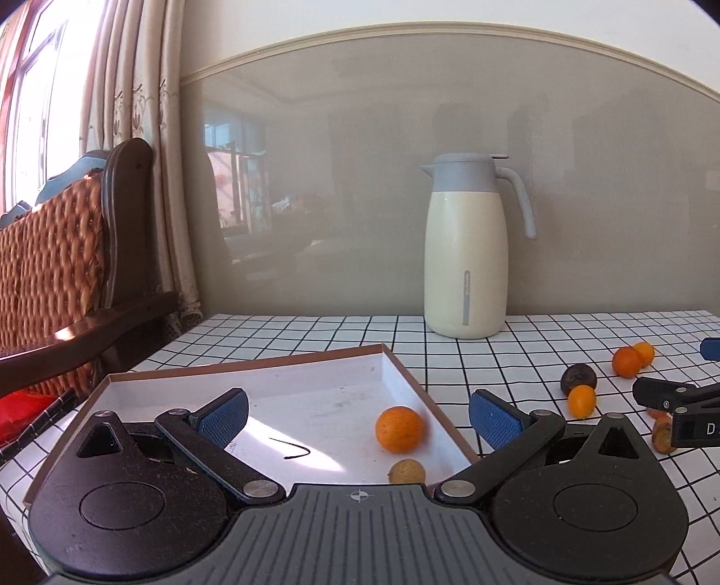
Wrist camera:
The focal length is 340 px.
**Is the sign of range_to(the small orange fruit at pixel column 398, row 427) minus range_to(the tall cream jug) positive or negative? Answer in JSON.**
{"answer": "negative"}

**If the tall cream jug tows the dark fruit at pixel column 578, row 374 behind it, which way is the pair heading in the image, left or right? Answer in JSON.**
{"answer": "left"}

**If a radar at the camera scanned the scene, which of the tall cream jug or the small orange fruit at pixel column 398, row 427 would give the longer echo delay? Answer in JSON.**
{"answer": "the tall cream jug"}

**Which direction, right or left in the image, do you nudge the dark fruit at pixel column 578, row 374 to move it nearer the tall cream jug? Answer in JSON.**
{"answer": "left"}

